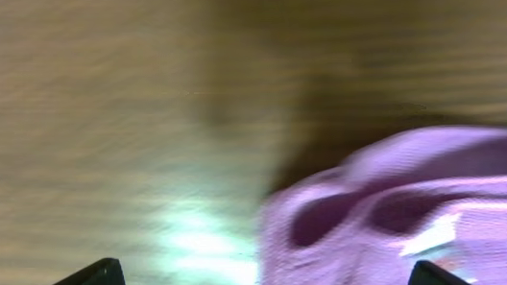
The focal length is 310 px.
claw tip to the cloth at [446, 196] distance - 10.3cm
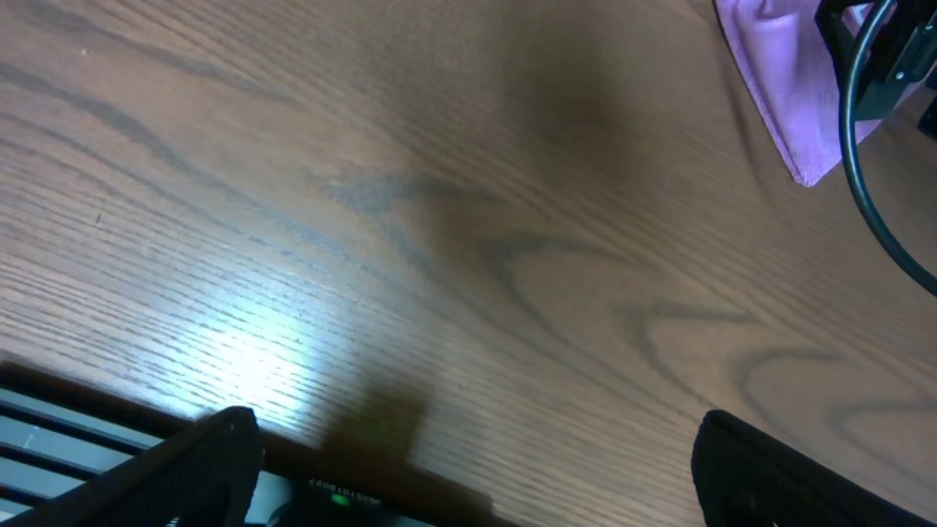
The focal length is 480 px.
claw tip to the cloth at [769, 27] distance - 38.1cm
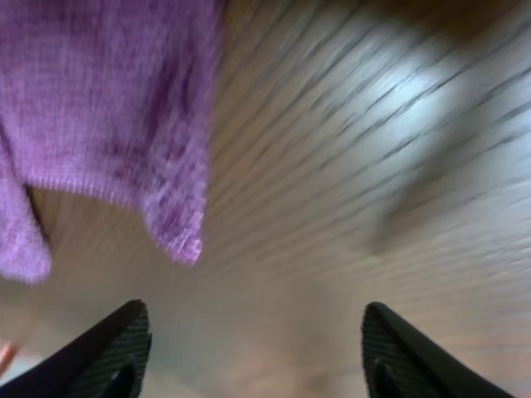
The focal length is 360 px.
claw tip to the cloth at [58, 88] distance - 7.5cm
